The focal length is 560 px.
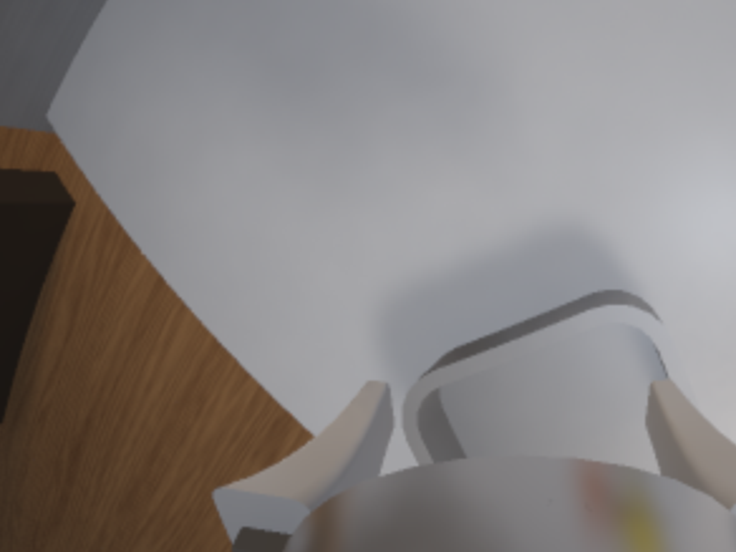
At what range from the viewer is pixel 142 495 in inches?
49.53

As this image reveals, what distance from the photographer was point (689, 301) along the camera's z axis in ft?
0.641

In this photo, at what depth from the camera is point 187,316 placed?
111.4 centimetres

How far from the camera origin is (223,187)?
272 millimetres

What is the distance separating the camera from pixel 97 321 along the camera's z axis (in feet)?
4.048

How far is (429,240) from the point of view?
234 mm

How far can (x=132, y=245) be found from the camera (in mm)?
1158

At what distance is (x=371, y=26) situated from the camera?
234mm

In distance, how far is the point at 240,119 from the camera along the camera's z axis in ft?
0.868
